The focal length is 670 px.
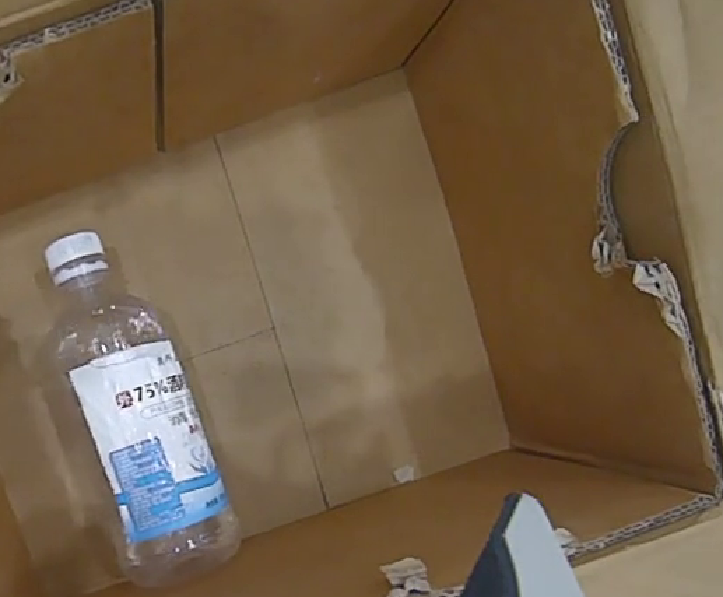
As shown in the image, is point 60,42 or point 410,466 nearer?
point 60,42

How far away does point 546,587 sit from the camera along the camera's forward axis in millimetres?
104

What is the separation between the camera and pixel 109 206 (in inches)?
14.59

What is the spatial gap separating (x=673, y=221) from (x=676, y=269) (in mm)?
17

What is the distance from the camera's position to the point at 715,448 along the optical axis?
278 mm

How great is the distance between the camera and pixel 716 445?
0.912 ft

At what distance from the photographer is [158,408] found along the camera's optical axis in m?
0.31

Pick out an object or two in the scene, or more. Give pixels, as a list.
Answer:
- clear bottle (146, 422)

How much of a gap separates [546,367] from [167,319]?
19.6 cm

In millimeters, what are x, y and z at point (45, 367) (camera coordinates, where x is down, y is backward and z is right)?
(33, -350, -173)

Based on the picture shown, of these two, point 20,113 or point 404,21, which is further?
point 404,21

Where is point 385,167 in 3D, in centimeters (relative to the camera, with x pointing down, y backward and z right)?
(-7.1, -41.8, 1.1)

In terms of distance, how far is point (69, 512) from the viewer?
342 mm

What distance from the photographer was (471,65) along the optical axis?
1.195 feet

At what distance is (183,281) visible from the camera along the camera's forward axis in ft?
1.24

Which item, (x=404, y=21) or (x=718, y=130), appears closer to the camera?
(x=718, y=130)

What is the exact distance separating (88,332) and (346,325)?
0.490 feet
